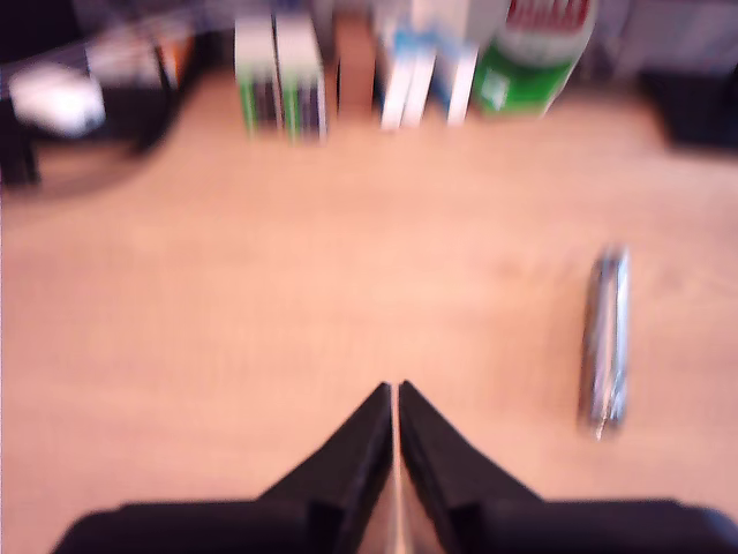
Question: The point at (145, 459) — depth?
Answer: ~7.9 in.

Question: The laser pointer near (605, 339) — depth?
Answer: ~9.9 in.

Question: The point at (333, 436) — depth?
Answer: ~4.0 in.

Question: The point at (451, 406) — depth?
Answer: ~8.8 in.

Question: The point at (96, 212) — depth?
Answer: ~12.7 in.

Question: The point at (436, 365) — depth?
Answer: ~9.5 in.

